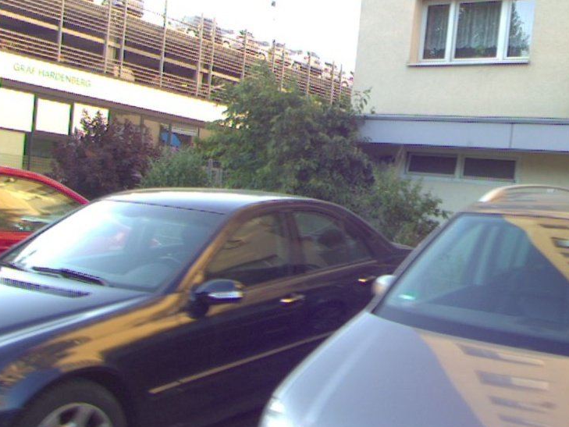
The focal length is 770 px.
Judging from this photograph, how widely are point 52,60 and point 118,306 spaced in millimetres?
30803

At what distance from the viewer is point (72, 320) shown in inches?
148

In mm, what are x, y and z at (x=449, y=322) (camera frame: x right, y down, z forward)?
(737, 464, 3354)

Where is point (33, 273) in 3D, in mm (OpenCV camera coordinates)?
(-1387, 332, 4517)

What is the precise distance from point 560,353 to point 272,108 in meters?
11.8

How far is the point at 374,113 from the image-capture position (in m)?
14.8

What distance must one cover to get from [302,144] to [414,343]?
11.3 metres

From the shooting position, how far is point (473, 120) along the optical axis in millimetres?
13564

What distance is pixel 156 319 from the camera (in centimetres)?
387

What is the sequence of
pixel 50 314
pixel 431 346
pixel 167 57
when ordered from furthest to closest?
pixel 167 57, pixel 50 314, pixel 431 346

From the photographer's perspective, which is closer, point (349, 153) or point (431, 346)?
point (431, 346)

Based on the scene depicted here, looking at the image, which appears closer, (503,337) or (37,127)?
(503,337)

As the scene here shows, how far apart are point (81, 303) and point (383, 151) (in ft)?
37.8

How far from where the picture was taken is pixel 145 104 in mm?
36398

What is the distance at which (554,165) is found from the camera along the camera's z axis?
41.3 feet

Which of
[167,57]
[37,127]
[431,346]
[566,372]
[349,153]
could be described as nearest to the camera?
[566,372]

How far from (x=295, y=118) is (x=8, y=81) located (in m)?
20.7

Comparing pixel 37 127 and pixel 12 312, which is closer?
pixel 12 312

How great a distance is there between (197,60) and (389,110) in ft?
84.1

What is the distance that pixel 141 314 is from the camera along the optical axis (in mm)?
3829

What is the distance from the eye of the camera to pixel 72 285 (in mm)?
4225

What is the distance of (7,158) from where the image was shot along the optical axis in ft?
169

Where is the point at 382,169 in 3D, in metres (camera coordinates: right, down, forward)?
(1.91, -0.83, 14.83)
